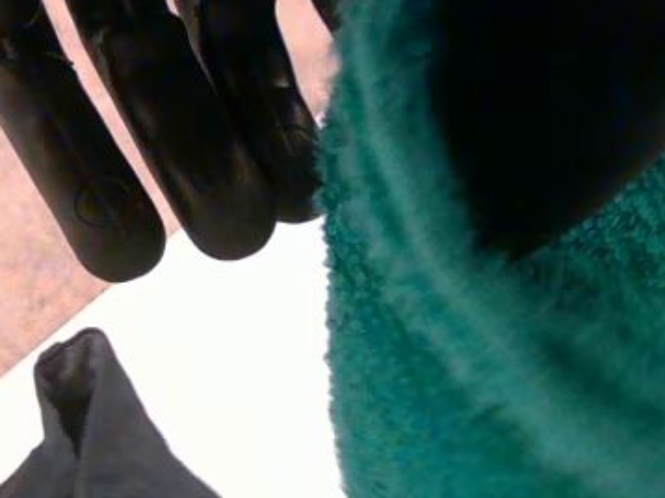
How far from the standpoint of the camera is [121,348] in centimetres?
55.0

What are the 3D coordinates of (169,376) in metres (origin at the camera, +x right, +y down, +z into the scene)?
(-0.106, 0.083, 0.471)

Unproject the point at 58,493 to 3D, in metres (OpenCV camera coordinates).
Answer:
(-0.138, 0.123, 0.359)

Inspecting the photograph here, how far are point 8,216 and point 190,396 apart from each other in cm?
28.6

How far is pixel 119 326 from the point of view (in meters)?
0.589

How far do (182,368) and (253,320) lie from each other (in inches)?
2.21

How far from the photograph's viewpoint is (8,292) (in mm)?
630

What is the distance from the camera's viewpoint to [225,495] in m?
0.348

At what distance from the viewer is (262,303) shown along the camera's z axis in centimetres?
48.3

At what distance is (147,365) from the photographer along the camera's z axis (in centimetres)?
50.5

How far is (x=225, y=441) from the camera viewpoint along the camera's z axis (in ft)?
1.258

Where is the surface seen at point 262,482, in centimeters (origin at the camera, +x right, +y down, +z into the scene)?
(-3.3, 11.1, 34.2)

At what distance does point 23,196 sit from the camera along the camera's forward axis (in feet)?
2.029

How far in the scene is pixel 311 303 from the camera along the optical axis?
45.1cm

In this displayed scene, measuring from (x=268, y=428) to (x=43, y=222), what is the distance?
35.7 centimetres
